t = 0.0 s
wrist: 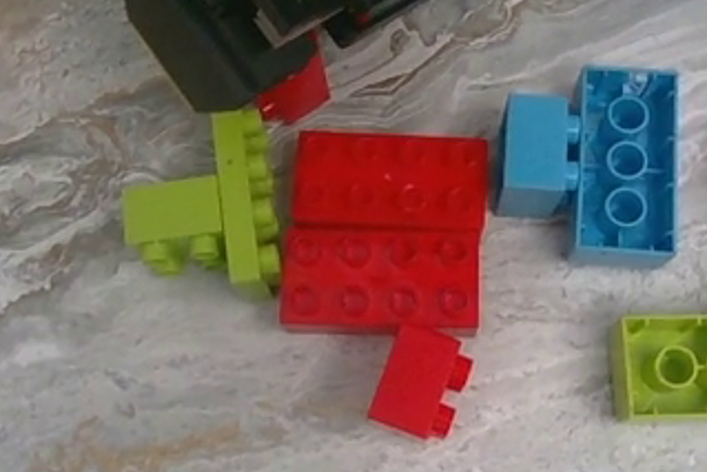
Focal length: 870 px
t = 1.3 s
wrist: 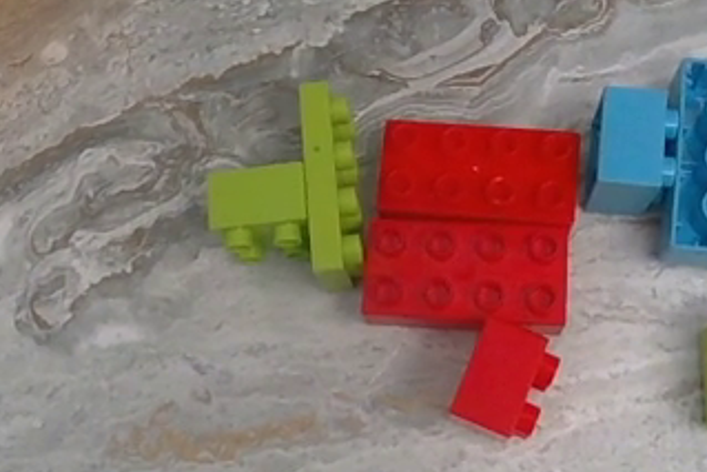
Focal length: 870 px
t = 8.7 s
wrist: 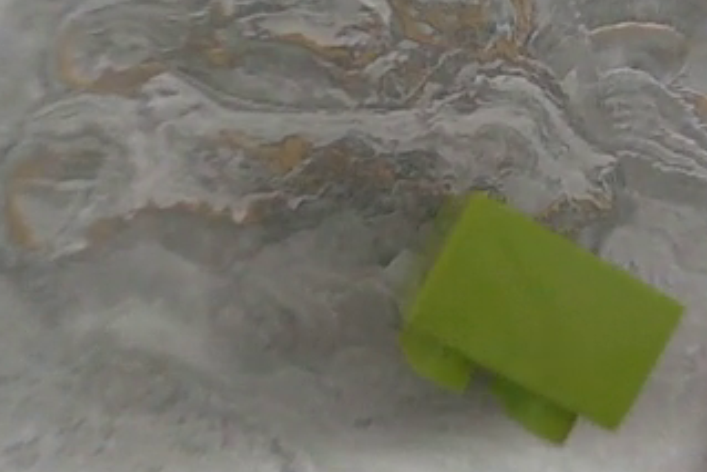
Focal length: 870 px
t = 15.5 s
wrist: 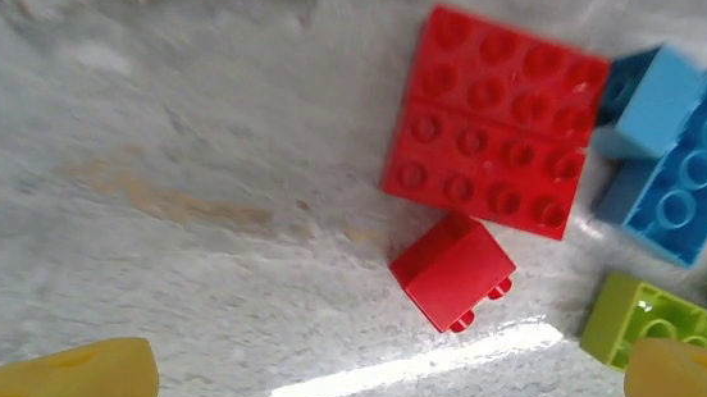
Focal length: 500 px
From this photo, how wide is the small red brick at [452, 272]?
3.2 cm.
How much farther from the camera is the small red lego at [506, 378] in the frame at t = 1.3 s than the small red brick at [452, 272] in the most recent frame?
10.0 cm.
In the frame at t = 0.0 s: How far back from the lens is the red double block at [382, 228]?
28.5 cm.
